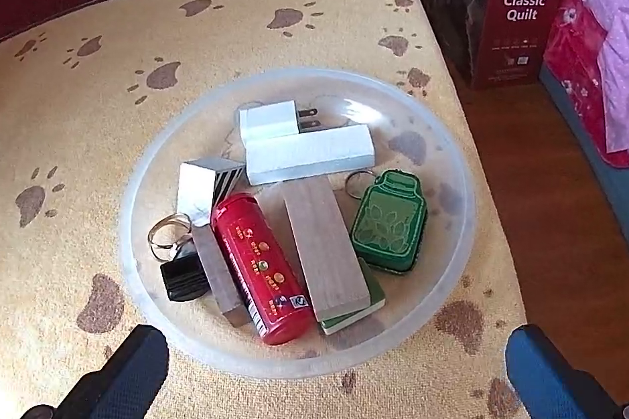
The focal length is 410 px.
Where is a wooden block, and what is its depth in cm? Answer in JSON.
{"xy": [324, 246], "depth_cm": 22.7}
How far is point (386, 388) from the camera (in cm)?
21.4
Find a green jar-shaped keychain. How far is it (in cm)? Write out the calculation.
Position in the image: (391, 223)
Edges: (357, 209), (423, 230)
Size in pixels = √((423 - 357)² + (230 - 209)²) = 69 px
Actual size ≈ 4.2 cm
Depth = focal length · actual size / size in pixels = 410 · 4.2 / 69 = 25.0 cm
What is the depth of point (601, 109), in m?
0.99
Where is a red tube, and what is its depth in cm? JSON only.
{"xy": [260, 266], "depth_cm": 22.3}
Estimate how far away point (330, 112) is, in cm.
32.7
